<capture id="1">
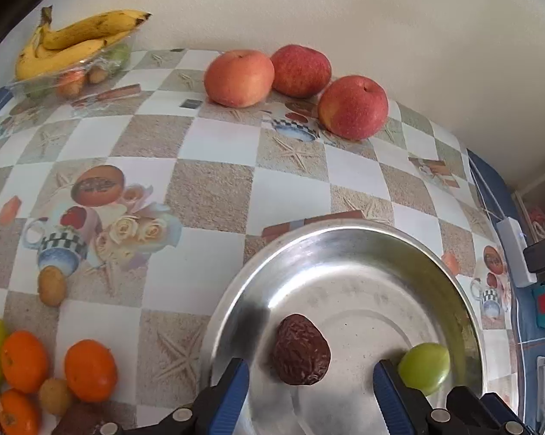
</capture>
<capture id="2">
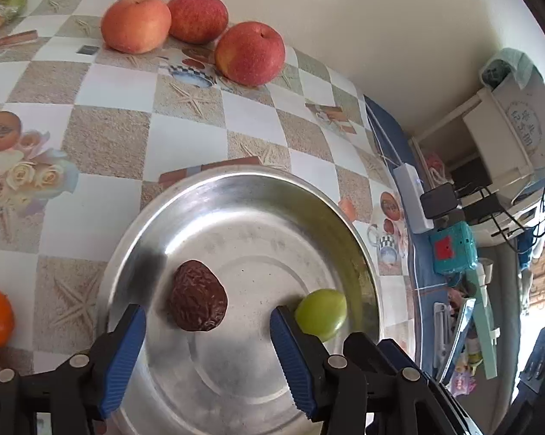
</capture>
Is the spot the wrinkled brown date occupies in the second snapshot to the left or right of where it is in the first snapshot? Left
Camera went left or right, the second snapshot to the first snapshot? Left
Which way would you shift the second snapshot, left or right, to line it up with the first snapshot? Right
